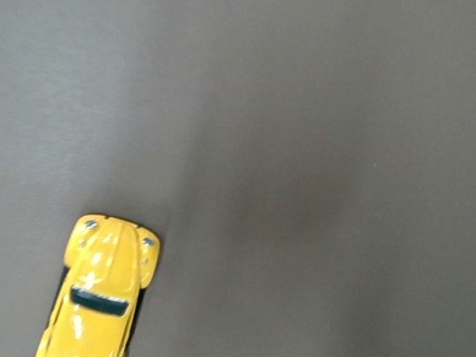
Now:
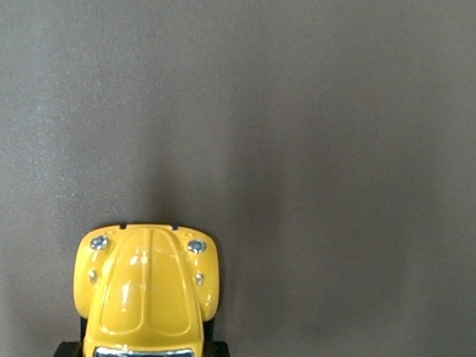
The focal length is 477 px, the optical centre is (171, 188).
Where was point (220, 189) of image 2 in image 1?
[168, 208]
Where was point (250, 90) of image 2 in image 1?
[201, 153]
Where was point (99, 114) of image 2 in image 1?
[106, 145]
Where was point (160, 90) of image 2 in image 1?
[146, 140]
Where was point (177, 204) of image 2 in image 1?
[140, 211]
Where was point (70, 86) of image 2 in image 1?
[92, 124]
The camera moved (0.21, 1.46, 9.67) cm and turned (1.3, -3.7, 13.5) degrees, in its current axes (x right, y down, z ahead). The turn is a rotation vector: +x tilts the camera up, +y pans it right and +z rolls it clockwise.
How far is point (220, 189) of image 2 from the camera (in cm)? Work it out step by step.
In image 1: (168, 208)
Lens distortion: small
Without the rotation = (168, 208) rotated by (-1.3, 3.7, -13.5) degrees = (205, 215)
Parallax in y = 215 − 189 = 26 px
Pixels from centre = 215 − 188 = 27 px
Depth = (focal length × move down − pixels from centre × move ahead) ÷ parallax = (477 × 1.46 − 27 × 9.67) ÷ 26 = (696.42 − 261.09) ÷ 26 = 435.33 ÷ 26 = 16.7 cm
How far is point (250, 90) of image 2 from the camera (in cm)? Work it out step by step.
In image 1: (201, 153)
Lens distortion: small
Without the rotation = (201, 153) rotated by (-1.3, 3.7, -13.5) degrees = (224, 154)
Parallax in y = 154 − 90 = 64 px
Pixels from centre = 154 − 188 = -34 px
Depth = (focal length × move down − pixels from centre × move ahead) ÷ parallax = (477 × 1.46 − (-34) × 9.67) ÷ 64 = (696.42 − (-328.78)) ÷ 64 = 1025.2 ÷ 64 = 16.0 cm
